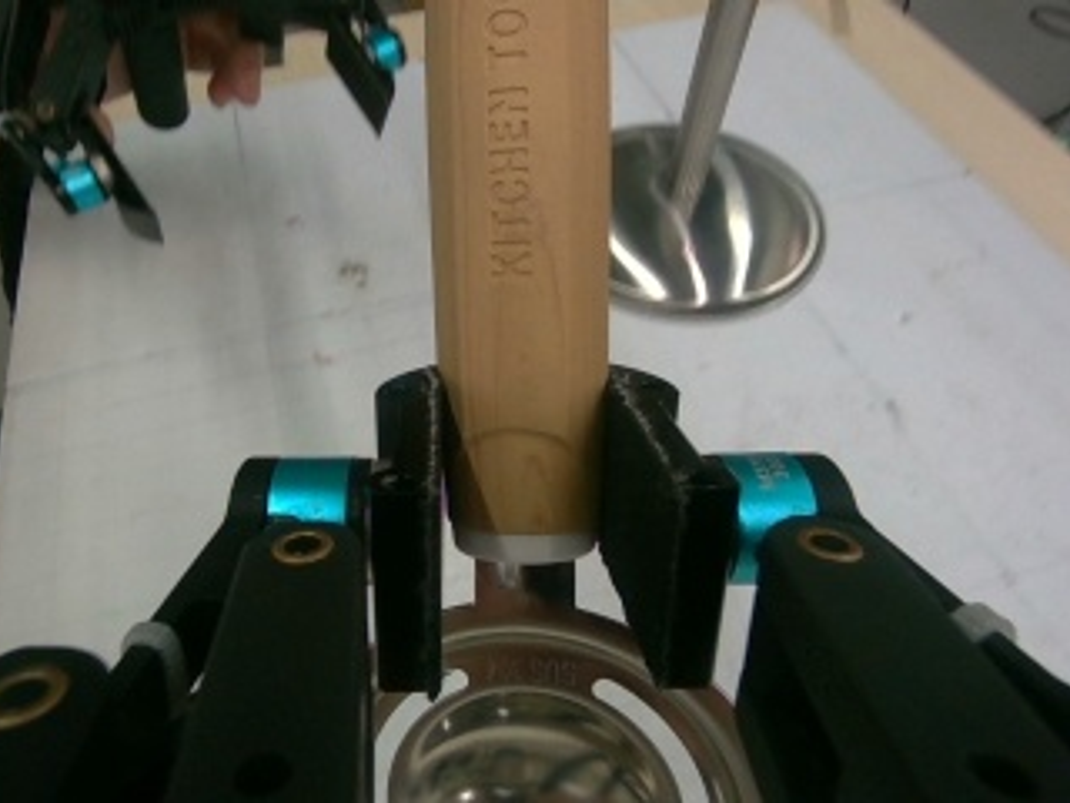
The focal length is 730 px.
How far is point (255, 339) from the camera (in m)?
0.341
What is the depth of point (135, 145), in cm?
43.0
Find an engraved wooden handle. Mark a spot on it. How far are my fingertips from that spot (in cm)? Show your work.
Where the fingertips would meet: pixel (501, 443), depth ≈ 11.2 cm
Engraved wooden handle: pixel (516, 51), depth ≈ 8.7 cm
Forward = object depth − fingertip depth = 8.7 − 11.2 = -2.5 cm
Right of the fingertips ≈ 0.0 cm
Down from the fingertips ≈ -4.9 cm
Distance = √(forward² + right² + down²) = √((-2.5)² + 0.0² + (-4.9)²) = 5.5 cm
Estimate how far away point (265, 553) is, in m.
0.065
